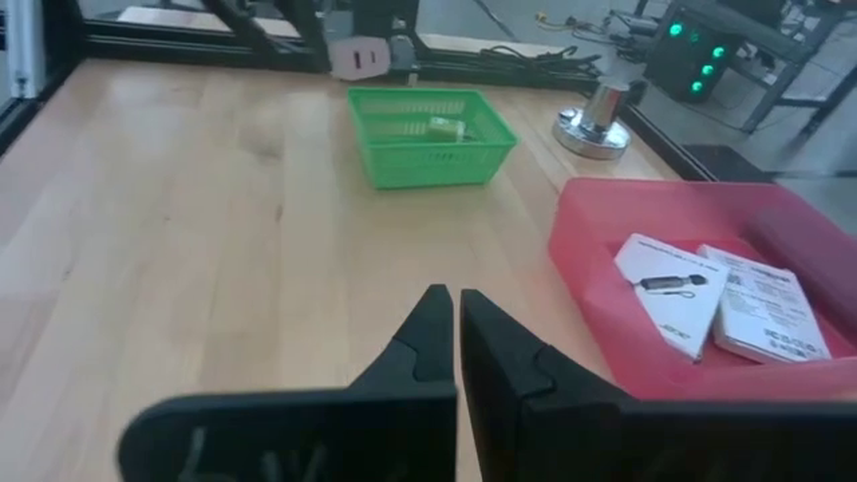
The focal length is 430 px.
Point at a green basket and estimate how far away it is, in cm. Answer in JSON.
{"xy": [409, 161], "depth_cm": 40.3}
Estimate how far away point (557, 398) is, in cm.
5.6
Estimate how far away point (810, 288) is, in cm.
40.4
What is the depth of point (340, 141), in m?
0.478
